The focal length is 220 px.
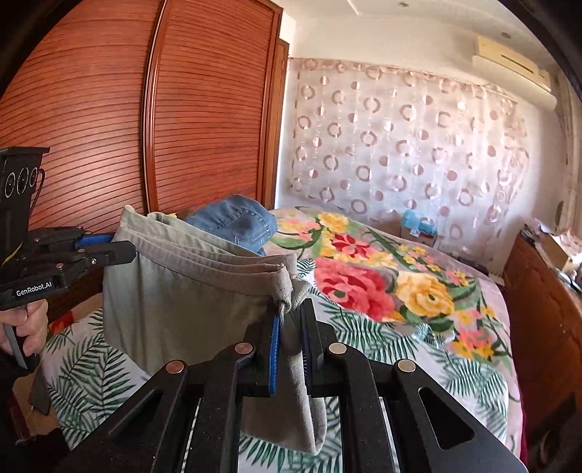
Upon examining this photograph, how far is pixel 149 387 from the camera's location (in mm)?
52

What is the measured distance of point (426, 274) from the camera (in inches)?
37.42

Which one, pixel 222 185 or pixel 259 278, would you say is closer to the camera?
pixel 259 278

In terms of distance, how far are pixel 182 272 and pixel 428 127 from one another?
6.381 feet

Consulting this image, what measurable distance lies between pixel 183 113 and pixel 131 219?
0.791 m

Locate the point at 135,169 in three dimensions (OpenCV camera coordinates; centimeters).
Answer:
(-55.3, -28.7, 64.1)

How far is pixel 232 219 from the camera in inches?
14.58

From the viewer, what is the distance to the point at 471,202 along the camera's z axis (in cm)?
136.8

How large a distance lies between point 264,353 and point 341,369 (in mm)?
28

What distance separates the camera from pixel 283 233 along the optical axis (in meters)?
1.125

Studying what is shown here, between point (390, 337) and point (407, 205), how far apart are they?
5.546 feet

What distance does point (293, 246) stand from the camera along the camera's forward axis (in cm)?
103.0

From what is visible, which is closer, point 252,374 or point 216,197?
point 252,374

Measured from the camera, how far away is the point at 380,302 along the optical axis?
2.550 feet

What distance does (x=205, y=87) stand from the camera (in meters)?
0.716

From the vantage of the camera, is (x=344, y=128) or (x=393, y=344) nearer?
(x=393, y=344)

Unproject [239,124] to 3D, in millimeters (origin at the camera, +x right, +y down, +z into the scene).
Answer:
(-248, -608, 974)

